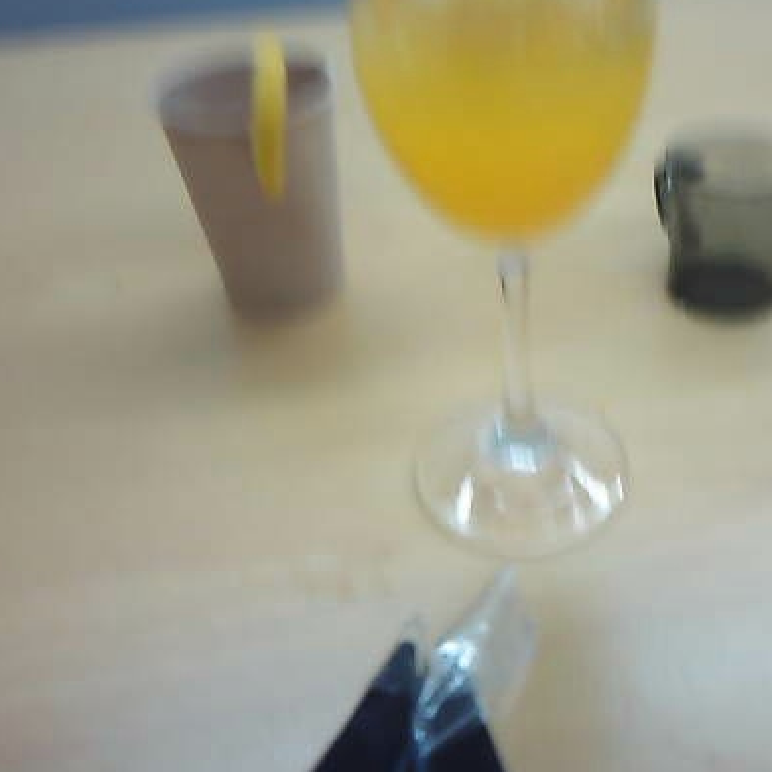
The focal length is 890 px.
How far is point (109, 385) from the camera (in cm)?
35.8
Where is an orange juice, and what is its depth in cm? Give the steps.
Pixel: (501, 64)
Endpoints: (367, 98), (641, 98)
Size in the image = 641 - 367 = 274 px
True size ≈ 6.7 cm
Distance from the camera = focal length * true size / size in the image = 890 * 6.7 / 274 = 21.8 cm
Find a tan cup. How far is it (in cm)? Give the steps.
Pixel: (278, 249)
Endpoints: (241, 53), (259, 316)
Size in the image = sqrt((259 - 241)^2 + (316 - 53)^2) = 264 px
True size ≈ 11.4 cm
Distance from the camera = focal length * true size / size in the image = 890 * 11.4 / 264 = 38.4 cm
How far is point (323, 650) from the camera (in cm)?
25.8
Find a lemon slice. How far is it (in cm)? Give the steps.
Pixel: (268, 54)
Endpoints: (269, 36), (269, 197)
Size in the image = 197 - 36 = 161 px
True size ≈ 5.6 cm
Distance from the camera = focal length * true size / size in the image = 890 * 5.6 / 161 = 31.0 cm
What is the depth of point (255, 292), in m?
0.38
